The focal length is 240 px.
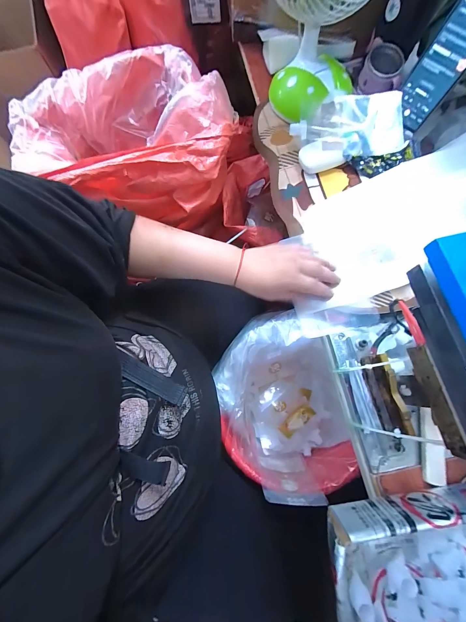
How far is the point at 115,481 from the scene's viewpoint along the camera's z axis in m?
0.226

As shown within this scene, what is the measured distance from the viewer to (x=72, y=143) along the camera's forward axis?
0.516m

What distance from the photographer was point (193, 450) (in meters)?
0.337

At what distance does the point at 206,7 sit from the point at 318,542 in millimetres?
1133

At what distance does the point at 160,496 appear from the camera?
0.278 metres

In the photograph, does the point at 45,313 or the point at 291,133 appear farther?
the point at 291,133

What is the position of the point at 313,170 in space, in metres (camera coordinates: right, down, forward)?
(0.152, -0.267, 0.463)

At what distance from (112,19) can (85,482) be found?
3.402 feet

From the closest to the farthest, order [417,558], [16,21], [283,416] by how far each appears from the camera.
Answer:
[417,558], [283,416], [16,21]

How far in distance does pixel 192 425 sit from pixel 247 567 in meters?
0.242

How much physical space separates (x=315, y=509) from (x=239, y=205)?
2.252 ft

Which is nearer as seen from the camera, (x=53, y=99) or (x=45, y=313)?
(x=45, y=313)

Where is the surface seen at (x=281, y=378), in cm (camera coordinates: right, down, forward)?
(12.3, 17.0, 61.9)

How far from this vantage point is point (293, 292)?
38.2 cm

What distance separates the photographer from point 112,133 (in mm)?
524

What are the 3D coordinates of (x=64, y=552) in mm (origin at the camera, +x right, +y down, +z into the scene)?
(-121, 173, 175)

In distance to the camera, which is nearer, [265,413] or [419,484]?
[419,484]

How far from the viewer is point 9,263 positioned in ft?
0.642

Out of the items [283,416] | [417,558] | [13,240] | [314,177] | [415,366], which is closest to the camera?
[13,240]

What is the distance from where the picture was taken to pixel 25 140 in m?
0.467

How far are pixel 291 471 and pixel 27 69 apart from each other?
1465 mm

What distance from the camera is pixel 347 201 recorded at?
43.2cm

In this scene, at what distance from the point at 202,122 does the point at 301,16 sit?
0.762 feet
